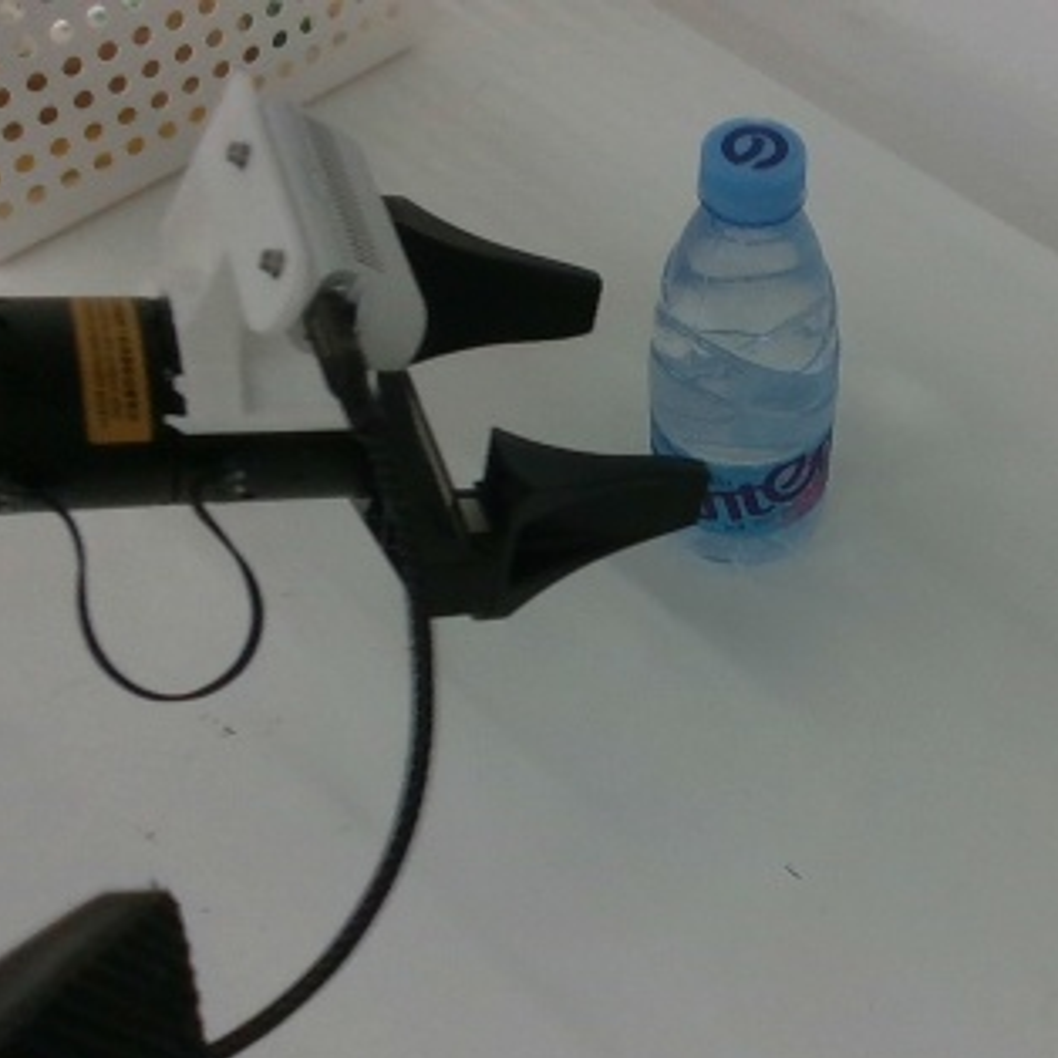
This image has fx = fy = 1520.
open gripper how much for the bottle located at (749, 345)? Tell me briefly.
Roughly 61 mm.
